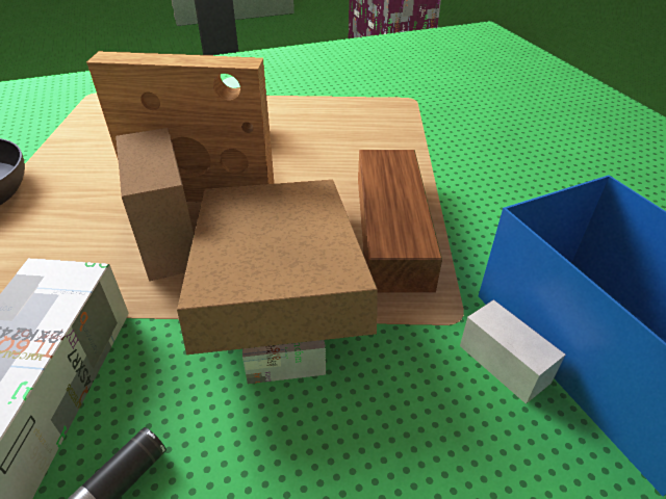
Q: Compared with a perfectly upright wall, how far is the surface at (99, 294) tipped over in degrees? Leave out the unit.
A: 0
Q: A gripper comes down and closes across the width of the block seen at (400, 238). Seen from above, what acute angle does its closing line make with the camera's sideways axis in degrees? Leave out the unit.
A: 1
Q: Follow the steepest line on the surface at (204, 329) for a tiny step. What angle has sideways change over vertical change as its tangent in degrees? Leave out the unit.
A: 13
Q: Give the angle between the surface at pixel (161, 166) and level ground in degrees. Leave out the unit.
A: 0
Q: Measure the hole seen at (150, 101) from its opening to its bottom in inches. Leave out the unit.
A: 0.3
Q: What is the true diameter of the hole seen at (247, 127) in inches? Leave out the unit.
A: 0.4
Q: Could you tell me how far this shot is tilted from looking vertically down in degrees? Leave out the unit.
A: 49
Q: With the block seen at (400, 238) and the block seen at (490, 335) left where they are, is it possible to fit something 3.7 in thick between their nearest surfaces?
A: no
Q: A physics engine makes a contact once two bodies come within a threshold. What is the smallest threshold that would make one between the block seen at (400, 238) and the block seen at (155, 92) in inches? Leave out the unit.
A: 3.5
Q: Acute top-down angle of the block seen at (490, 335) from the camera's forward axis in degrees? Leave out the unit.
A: 37
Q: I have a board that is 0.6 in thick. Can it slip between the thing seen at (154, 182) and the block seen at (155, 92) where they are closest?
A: no
